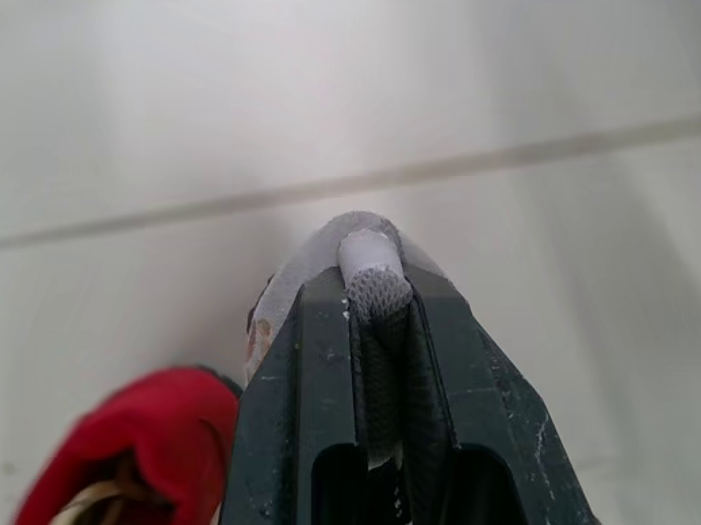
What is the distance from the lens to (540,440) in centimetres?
6.4

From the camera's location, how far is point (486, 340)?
7.5 cm

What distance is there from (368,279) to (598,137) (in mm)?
168

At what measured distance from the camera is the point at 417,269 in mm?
87

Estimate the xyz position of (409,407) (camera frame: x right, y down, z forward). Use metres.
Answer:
(0.008, 0.020, 0.075)

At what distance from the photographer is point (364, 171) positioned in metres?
0.217

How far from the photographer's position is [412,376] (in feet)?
0.243

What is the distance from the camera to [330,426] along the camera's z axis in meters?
0.061

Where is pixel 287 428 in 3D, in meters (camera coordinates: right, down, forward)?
(-0.007, 0.019, 0.063)

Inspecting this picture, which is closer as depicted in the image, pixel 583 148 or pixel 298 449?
pixel 298 449

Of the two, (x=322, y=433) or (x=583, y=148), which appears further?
(x=583, y=148)

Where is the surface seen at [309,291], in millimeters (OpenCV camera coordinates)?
(-6, 4, 81)

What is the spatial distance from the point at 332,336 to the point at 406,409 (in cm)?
1.6

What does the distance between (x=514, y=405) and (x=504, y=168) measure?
0.161 meters

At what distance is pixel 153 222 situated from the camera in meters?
0.217

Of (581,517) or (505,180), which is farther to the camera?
(505,180)

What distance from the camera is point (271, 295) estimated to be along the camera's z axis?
0.365 feet

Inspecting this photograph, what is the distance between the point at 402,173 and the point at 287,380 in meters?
0.158

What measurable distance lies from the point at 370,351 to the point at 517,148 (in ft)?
0.519

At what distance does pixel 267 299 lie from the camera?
0.368 feet
